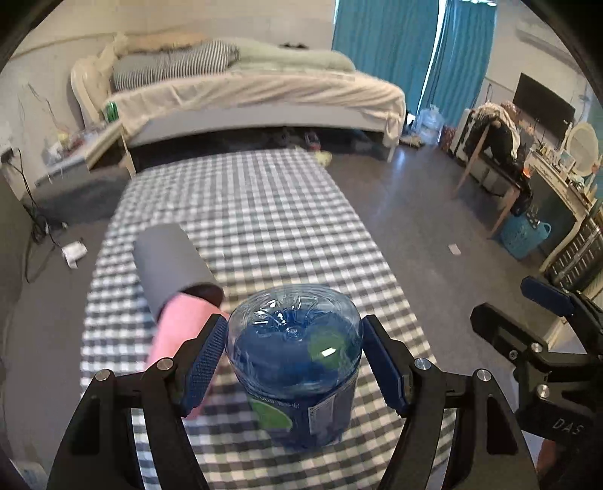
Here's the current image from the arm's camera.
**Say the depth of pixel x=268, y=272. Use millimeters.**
265

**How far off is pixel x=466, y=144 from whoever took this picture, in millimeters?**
1179

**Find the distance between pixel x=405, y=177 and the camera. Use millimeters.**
1463

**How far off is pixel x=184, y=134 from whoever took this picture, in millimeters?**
1138

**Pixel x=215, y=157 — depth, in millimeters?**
432

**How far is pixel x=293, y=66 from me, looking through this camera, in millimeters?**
1309

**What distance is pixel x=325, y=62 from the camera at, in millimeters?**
1337

